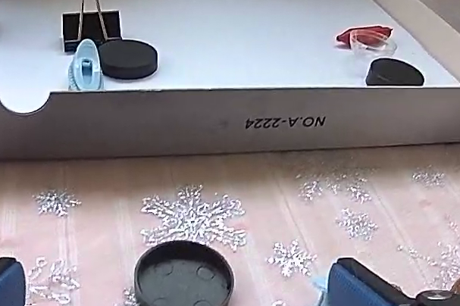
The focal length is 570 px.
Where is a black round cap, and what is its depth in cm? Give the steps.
Pixel: (183, 284)
Opposite edges: (133, 276), (232, 293)
Span in the image = sqrt((232 - 133)^2 + (293 - 276)^2) = 100 px
Physical span: about 3.4 cm
Distance = focal length * physical span / span in the image = 570 * 3.4 / 100 = 19.4 cm
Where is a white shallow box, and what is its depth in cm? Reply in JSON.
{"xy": [230, 124], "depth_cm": 24.1}
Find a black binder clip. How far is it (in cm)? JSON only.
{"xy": [92, 23], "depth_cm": 31.9}
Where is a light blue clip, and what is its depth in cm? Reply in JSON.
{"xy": [84, 67], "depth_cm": 28.2}
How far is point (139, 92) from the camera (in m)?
0.223
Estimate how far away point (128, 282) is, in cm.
18.9
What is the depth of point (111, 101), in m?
0.223
